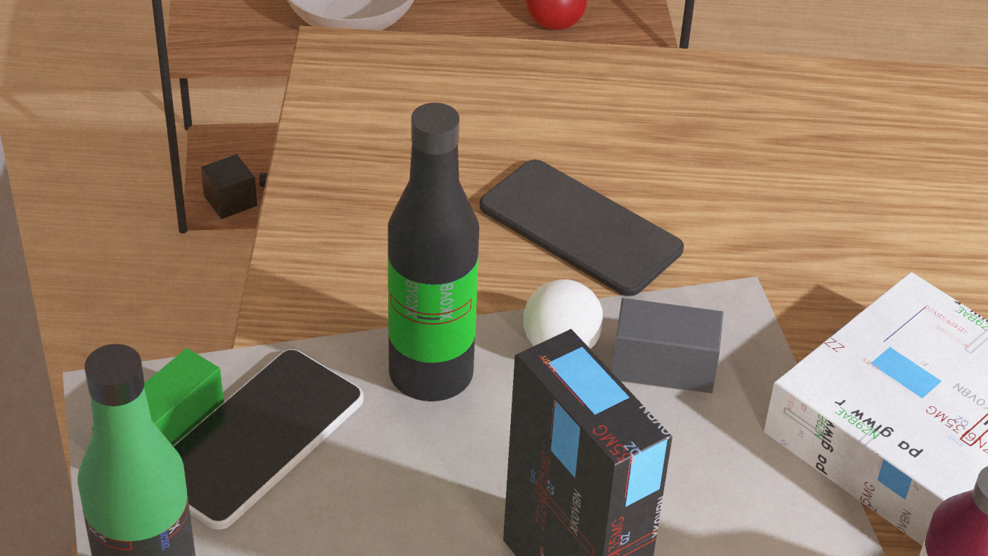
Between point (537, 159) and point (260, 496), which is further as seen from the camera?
point (537, 159)

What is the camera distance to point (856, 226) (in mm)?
1428

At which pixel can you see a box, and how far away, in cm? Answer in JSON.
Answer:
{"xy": [581, 458], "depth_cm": 105.3}

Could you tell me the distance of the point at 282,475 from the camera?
122.9cm

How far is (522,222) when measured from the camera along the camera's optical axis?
140.5 cm

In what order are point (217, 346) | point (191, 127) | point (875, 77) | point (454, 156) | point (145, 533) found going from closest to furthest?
point (145, 533)
point (454, 156)
point (875, 77)
point (217, 346)
point (191, 127)

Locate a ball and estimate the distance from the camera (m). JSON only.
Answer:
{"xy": [563, 312], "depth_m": 1.278}

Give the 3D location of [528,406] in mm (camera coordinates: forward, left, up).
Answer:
(1088, -20, -75)

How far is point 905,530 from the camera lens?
3.988 ft

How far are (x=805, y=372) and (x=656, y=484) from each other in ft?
0.738

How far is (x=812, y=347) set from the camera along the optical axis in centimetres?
133.5

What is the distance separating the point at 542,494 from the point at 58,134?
1.646 meters

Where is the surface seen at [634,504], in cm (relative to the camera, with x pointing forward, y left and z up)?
(106.1, -8.1, -13.0)

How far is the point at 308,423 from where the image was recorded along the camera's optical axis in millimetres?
1256

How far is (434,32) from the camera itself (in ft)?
7.750

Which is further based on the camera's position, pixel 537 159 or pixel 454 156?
pixel 537 159

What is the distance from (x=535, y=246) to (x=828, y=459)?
0.952 ft

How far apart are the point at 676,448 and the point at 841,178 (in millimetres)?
320

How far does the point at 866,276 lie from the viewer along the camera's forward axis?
4.558ft
